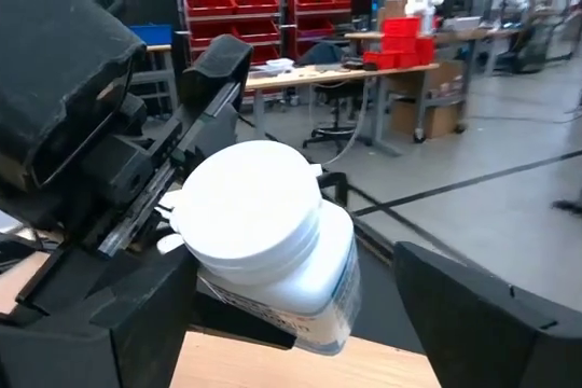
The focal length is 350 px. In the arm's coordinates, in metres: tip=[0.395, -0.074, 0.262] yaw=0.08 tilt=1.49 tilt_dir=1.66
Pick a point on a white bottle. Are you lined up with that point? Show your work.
White bottle: at (267, 236)
Spot straight below the gripper: (294, 255)
Offset right in the image: about -0.007 m
Offset up in the image: about -0.013 m (measured parallel to the ground, though from here the point appears above the landing spot)
Image right, in the arm's axes = (cos(yaw), sin(yaw)) = (cos(0.08), sin(0.08)) = (0.997, 0.080)
Image up, in the arm's axes = (-sin(yaw), cos(yaw)) = (-0.080, 0.997)
Move = offset right * image right + offset up * image up = -0.007 * (0.997, 0.080) + (-0.013) * (-0.080, 0.997) = (-0.006, -0.014) m
Goal = tip + move = (0.395, -0.074) + (-0.006, -0.014) = (0.389, -0.088) m
Length of the move = sqrt((-0.006)^2 + (-0.014)^2) = 0.015 m
Lined up (within 0.02 m)? 0.015 < 0.02, so yes
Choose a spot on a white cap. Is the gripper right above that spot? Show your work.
White cap: at (246, 219)
Spot straight below the gripper: (294, 255)
Offset right in the image: about -0.013 m
Offset up in the image: about -0.008 m (measured parallel to the ground, though from here the point appears above the landing spot)
Image right, in the arm's axes = (cos(yaw), sin(yaw)) = (cos(0.08), sin(0.08)) = (0.997, 0.080)
Image up, in the arm's axes = (-sin(yaw), cos(yaw)) = (-0.080, 0.997)
Move = offset right * image right + offset up * image up = -0.013 * (0.997, 0.080) + (-0.008) * (-0.080, 0.997) = (-0.012, -0.009) m
Goal = tip + move = (0.395, -0.074) + (-0.012, -0.009) = (0.383, -0.083) m
Length of the move = sqrt((-0.012)^2 + (-0.009)^2) = 0.015 m
Lined up (within 0.02 m)? 0.015 < 0.02, so yes
